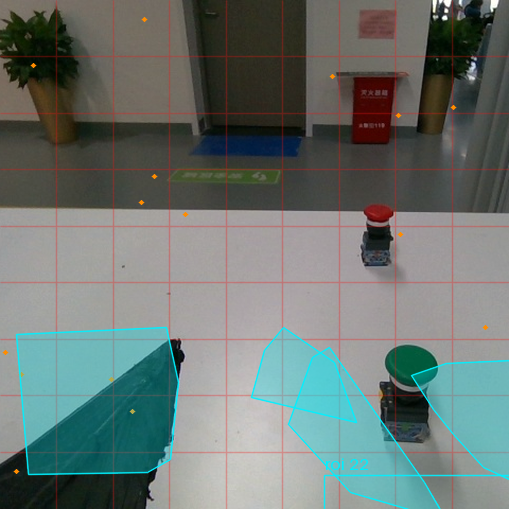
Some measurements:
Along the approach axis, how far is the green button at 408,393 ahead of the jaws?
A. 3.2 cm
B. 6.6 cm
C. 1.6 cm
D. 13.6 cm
D
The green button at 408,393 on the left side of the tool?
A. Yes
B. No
B
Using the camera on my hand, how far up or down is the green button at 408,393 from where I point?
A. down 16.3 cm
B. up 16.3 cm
A
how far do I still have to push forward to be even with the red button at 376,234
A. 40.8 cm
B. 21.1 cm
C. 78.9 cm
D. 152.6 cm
A
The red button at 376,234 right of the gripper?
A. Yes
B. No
A
